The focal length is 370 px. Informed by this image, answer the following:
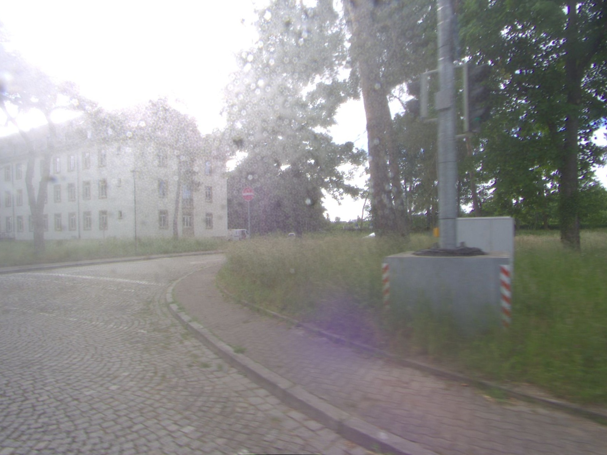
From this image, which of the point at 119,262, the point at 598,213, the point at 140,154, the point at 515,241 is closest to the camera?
the point at 515,241

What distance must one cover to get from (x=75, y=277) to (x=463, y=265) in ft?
43.4

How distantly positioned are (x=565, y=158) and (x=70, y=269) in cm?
2086

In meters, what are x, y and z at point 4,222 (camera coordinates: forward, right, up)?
(51.49, -43.38, 0.69)

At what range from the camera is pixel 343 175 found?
68.9ft

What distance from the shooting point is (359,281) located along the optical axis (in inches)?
226

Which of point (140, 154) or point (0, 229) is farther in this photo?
point (0, 229)

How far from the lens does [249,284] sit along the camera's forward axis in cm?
845

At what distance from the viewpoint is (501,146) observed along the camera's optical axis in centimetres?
1505

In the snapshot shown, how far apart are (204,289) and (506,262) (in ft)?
24.9

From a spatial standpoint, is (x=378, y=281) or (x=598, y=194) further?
(x=598, y=194)

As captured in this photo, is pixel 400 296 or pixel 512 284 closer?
pixel 512 284

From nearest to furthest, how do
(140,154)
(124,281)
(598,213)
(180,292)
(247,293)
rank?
(247,293) < (180,292) < (124,281) < (140,154) < (598,213)

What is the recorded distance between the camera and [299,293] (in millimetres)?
6850

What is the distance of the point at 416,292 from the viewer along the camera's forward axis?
4629mm

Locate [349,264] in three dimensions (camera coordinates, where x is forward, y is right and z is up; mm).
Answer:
(5585, 674, -536)

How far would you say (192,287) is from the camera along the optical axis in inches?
403

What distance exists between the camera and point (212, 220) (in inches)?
2031

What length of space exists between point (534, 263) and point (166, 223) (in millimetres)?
42026

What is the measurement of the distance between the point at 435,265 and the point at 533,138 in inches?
496

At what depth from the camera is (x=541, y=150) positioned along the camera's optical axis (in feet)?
50.2

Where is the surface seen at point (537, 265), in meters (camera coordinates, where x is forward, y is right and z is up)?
(7.58, 4.57, -0.72)

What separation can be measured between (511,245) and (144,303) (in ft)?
25.4
